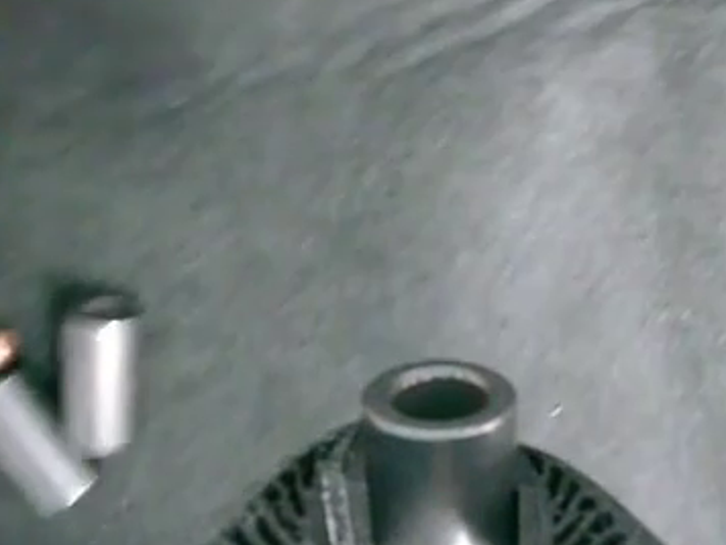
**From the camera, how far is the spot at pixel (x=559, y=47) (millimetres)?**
207 millimetres

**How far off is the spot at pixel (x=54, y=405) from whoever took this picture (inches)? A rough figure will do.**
10 inches

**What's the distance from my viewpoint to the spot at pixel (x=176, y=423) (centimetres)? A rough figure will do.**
25 centimetres

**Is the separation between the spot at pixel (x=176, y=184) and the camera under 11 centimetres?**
no

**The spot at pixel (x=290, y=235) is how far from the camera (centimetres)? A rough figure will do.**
23 centimetres

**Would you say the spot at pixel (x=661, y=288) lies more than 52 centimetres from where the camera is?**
no

